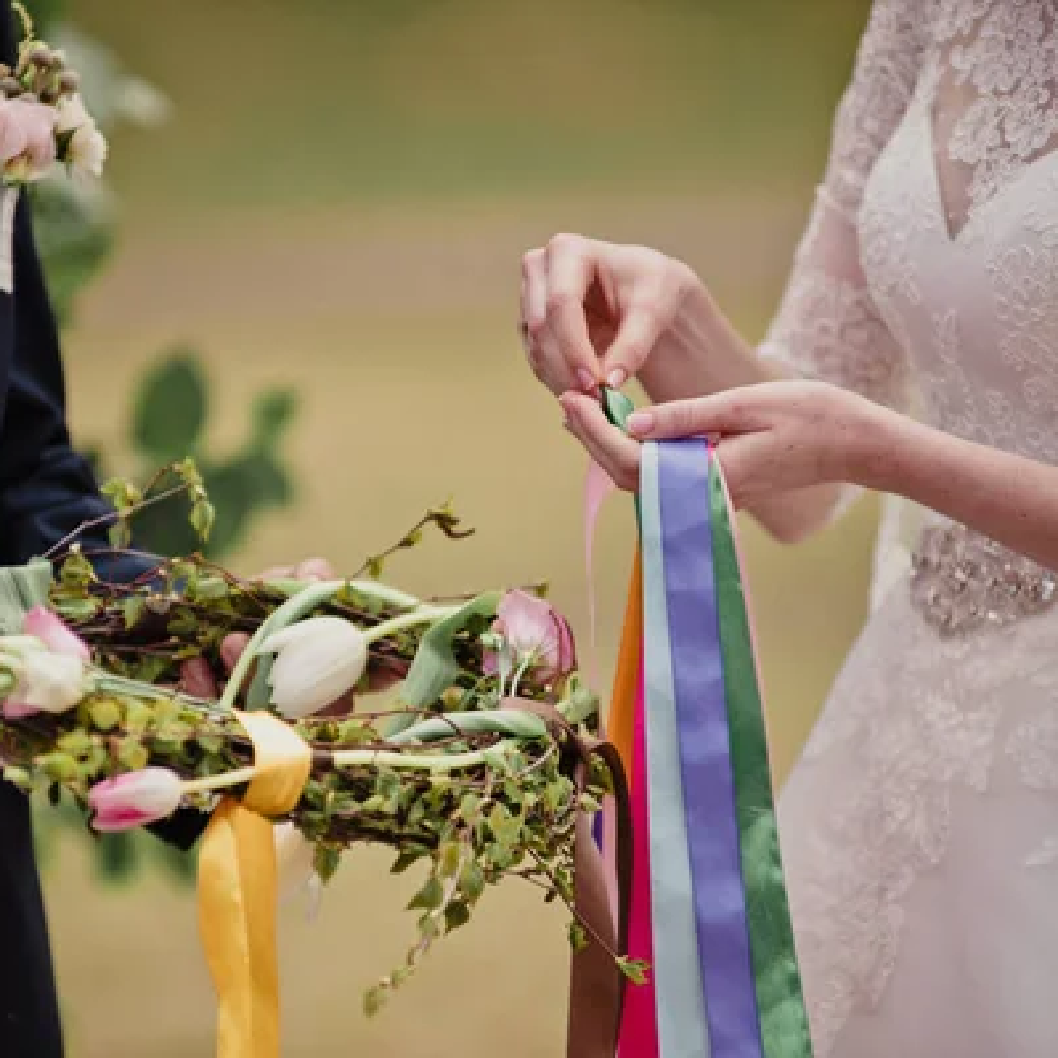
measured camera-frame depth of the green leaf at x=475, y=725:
1.50 m
